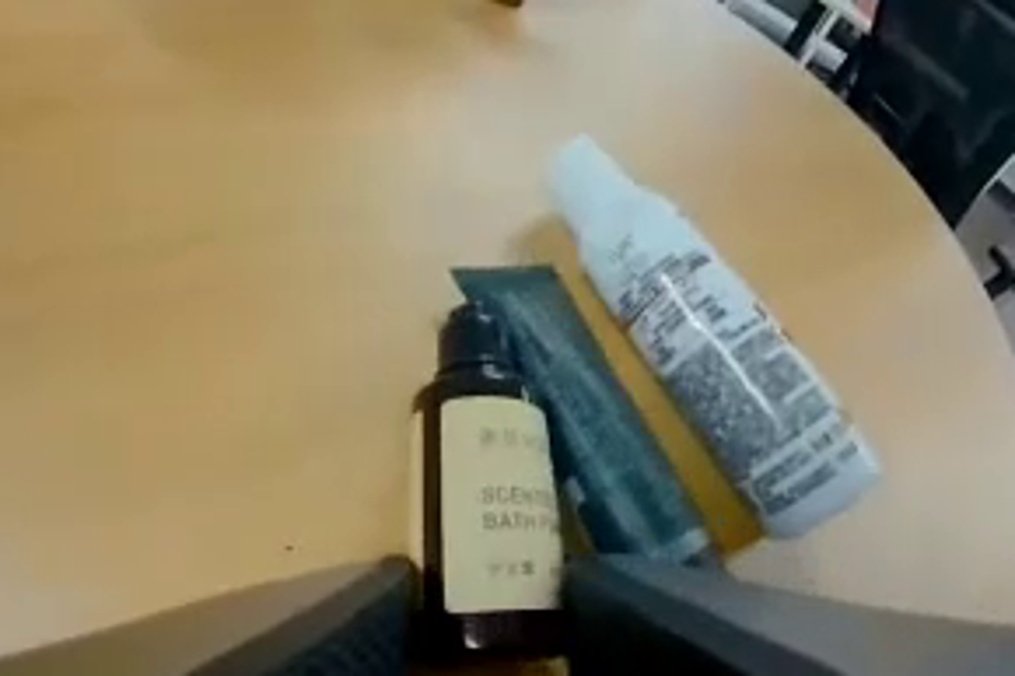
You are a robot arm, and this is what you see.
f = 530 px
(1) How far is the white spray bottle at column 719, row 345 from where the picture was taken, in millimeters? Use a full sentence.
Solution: The camera sees the white spray bottle at column 719, row 345 at a depth of 140 millimeters.
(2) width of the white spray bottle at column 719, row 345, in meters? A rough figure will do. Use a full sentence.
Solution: The white spray bottle at column 719, row 345 is approximately 0.04 meters in width.
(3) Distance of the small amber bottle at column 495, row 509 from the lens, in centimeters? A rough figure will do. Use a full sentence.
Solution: In camera coordinates, the small amber bottle at column 495, row 509 has a depth of 10 centimeters.
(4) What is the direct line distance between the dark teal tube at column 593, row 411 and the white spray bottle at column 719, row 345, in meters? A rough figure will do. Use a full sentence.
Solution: Going straight from the dark teal tube at column 593, row 411 to the white spray bottle at column 719, row 345 covers 0.04 meters.
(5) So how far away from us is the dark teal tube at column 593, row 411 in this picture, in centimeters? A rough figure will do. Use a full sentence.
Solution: The z-distance from the camera to the dark teal tube at column 593, row 411 is 13 centimeters.
